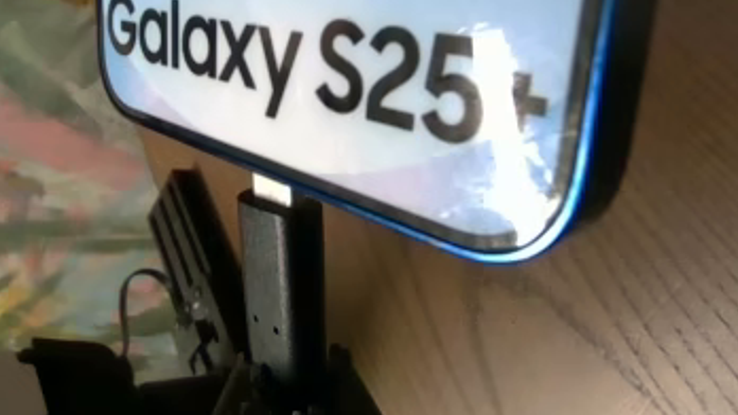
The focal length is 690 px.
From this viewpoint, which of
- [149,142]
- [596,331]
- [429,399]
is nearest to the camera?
[596,331]

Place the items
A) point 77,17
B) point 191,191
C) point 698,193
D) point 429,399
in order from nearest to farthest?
point 698,193
point 429,399
point 191,191
point 77,17

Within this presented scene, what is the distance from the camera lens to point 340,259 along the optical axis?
1.371ft

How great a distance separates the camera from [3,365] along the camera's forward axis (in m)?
0.34

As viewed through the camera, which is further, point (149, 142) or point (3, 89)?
point (3, 89)

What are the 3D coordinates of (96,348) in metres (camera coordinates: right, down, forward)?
(-0.157, 0.082, 0.385)

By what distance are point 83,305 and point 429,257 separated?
3.341 ft

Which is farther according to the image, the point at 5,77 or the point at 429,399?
the point at 5,77

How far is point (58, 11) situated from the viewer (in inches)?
30.68

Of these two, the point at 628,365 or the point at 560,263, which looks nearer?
the point at 628,365

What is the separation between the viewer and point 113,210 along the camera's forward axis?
1073 millimetres

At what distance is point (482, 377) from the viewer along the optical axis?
1.115ft

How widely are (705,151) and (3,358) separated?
13.11 inches

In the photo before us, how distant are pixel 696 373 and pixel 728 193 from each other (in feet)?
0.22

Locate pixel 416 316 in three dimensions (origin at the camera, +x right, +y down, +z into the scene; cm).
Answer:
(2.3, 5.6, 37.0)

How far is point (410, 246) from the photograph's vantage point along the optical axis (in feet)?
1.23

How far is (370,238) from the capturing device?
39.9 centimetres

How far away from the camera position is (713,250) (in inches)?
10.48

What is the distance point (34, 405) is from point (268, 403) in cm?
30.4

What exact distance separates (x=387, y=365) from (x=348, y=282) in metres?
0.05

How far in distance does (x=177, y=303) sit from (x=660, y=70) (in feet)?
1.17

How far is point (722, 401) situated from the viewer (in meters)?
0.26

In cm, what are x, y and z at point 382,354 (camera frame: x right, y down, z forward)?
(0.6, 8.0, 38.8)
